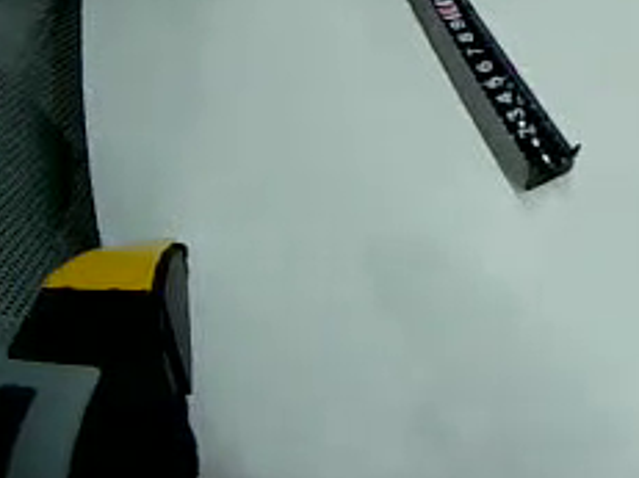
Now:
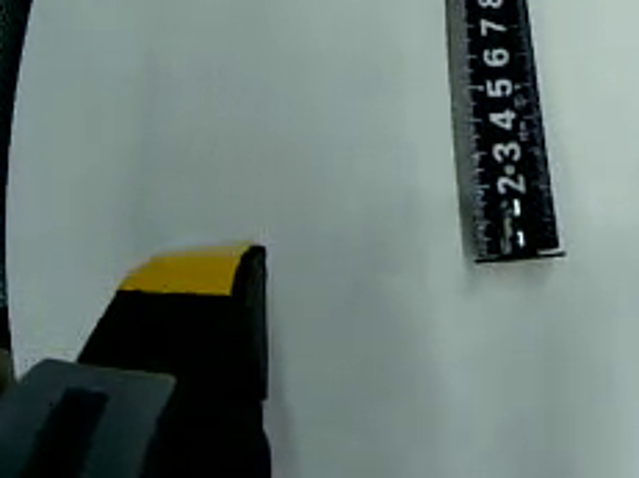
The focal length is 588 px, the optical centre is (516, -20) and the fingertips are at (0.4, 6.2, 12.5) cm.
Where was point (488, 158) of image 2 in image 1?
[507, 121]
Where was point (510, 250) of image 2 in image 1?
[545, 172]
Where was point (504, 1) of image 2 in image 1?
[476, 37]
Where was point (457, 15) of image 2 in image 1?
[450, 49]
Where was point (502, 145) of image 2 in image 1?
[511, 111]
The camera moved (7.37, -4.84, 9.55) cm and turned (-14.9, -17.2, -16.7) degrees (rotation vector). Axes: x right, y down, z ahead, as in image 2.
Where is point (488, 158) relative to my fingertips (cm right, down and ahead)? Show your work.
In image 1: (507, 121)
Lens distortion: small
With the camera's turn undone = (507, 121) rotated by (14.9, 17.2, 16.7) degrees = (666, -14)
Shift in x = 666 - 488 = 178 px
Pixels from centre = 666 - 516 = 150 px
Depth = (focal length * move right - pixels from centre * move ahead) / shift = (588 * 7.37 - 150 * 9.55) / 178 = (4333.56 - 1432.5) / 178 = 2901.06 / 178 = 16.3 cm
Right of the camera: about -0.8 cm
Down from the camera: about 5.1 cm
From the fingertips = (right, down, depth) - fingertips = (-0.8, 5.1, 16.3) - (0.4, 6.2, 12.5) = (-1.2, -1.1, 3.8) cm
Would the fingertips close on that exact spot? no
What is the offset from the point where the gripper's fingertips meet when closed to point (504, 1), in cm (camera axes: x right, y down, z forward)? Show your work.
In image 1: (476, 37)
Lens distortion: small
With the camera's turn undone = (476, 37) rotated by (14.9, 17.2, 16.7) degrees = (662, -104)
Shift in x = 662 - 504 = 158 px
Pixels from centre = 662 - 516 = 146 px
Depth = (focal length * move right - pixels from centre * move ahead) / shift = (588 * 7.37 - 146 * 9.55) / 158 = (4333.56 - 1394.3) / 158 = 2939.26 / 158 = 18.6 cm
Right of the camera = (x - centre x) * depth / focal length = (504 - 516) * 18.6 / 588 = -0.4 cm
Down from the camera = (y - centre y) * depth / focal length = (1 - (-20)) * 18.6 / 588 = 0.7 cm
From the fingertips = (right, down, depth) - fingertips = (-0.4, 0.7, 18.6) - (0.4, 6.2, 12.5) = (-0.8, -5.5, 6.1) cm
Would the fingertips close on that exact spot? no
